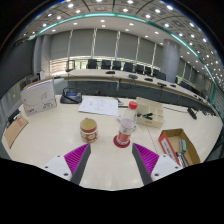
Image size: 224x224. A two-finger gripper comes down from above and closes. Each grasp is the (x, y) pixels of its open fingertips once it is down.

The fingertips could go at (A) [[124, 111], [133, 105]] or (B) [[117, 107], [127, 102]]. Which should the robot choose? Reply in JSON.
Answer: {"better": "A", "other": "misses"}

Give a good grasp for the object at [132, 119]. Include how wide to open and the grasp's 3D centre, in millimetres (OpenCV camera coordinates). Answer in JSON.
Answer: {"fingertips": [[122, 109], [141, 112]], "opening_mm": 78, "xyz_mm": [74, -3, 329]}

